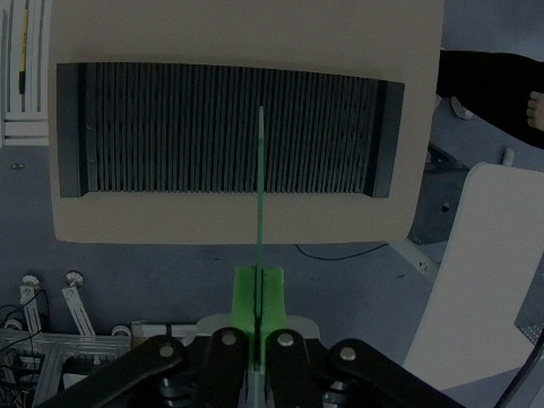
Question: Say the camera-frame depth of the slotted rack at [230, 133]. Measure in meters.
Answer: 0.552 m.

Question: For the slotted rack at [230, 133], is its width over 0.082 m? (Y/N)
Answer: Y.

